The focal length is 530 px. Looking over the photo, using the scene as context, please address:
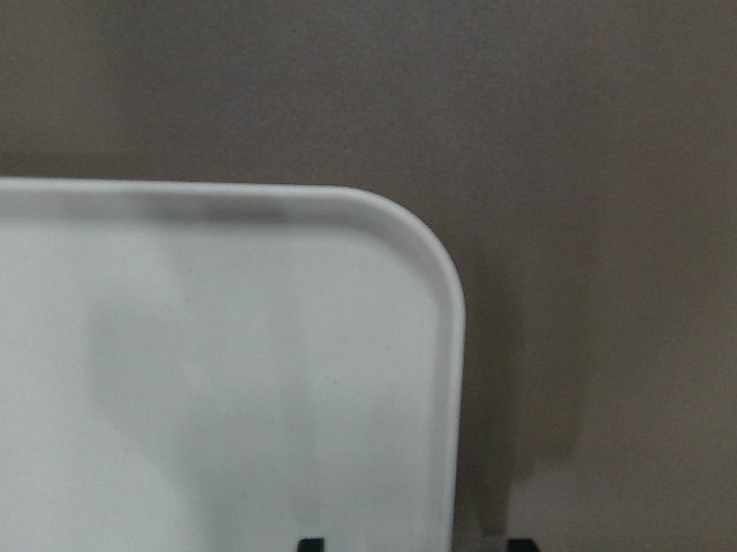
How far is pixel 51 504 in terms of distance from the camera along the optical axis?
152mm

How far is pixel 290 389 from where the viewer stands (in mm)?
148

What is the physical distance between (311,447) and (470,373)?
0.164ft

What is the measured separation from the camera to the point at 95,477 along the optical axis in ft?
0.496

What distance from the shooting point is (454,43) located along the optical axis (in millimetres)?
137

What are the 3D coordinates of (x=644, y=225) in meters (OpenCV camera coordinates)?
(0.075, -0.013, 0.146)

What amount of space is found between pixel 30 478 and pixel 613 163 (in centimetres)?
18.5

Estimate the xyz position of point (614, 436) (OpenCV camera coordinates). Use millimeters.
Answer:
(72, 48, 157)

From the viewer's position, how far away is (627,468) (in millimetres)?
159

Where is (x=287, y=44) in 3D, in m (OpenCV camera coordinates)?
(-0.021, -0.059, 0.137)

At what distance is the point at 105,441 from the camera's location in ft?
0.490

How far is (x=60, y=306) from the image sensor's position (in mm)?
144

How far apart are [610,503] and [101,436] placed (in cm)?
15.1

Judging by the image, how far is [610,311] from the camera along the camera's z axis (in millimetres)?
151

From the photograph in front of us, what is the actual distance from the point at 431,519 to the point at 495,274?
0.075 metres

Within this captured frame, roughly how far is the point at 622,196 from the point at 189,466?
142 millimetres

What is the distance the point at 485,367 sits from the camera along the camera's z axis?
0.153 m
